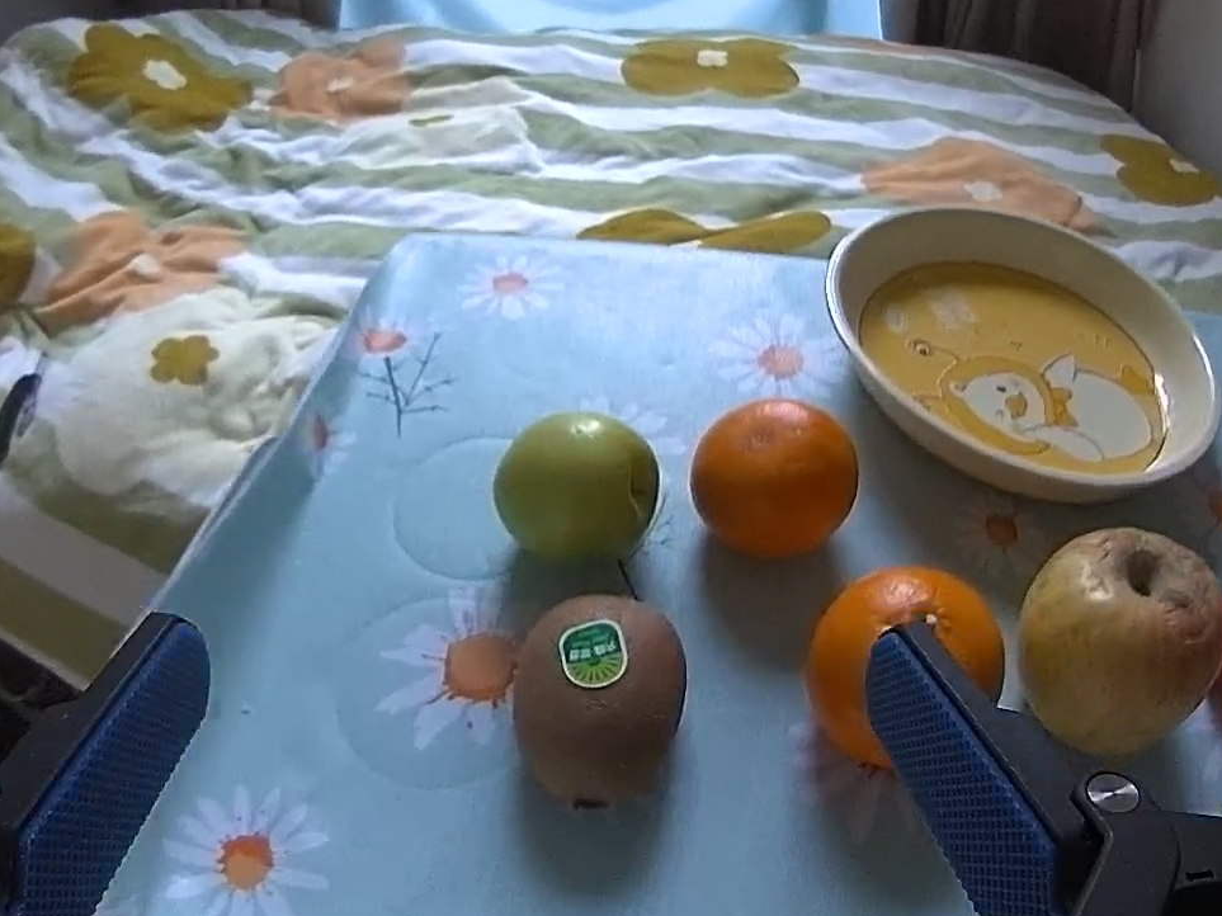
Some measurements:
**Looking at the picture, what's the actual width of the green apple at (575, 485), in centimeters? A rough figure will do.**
5 centimeters

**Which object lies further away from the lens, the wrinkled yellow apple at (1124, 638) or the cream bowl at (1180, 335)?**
The cream bowl

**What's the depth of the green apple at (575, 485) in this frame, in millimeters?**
242 millimeters

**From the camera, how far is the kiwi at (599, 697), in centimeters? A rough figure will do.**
20 centimeters

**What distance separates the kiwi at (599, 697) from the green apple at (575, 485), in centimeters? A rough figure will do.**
7 centimeters

